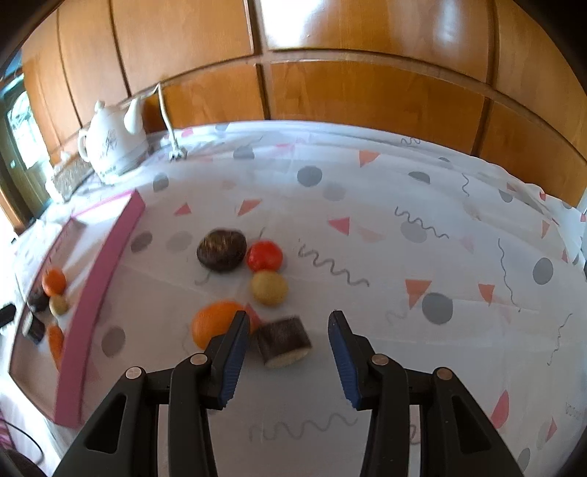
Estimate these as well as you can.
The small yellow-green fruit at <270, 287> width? Close to 2.8 cm.
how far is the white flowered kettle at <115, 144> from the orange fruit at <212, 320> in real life ~45.6 cm
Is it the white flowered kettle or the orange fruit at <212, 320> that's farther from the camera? Farther: the white flowered kettle
